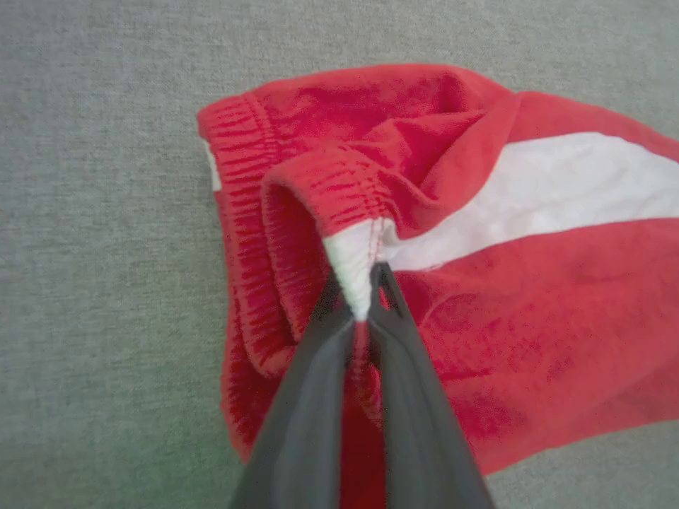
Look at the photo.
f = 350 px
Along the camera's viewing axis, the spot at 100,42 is twelve centimetres out.
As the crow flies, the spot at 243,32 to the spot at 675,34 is twenty-eight centimetres.
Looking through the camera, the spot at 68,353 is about ten centimetres away.
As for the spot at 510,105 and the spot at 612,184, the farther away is the spot at 612,184.
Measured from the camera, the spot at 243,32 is thirteen centimetres away.
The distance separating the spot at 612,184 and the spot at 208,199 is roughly seventeen centimetres.
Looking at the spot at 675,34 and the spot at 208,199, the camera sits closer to the spot at 208,199.
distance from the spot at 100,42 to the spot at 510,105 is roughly fifteen centimetres
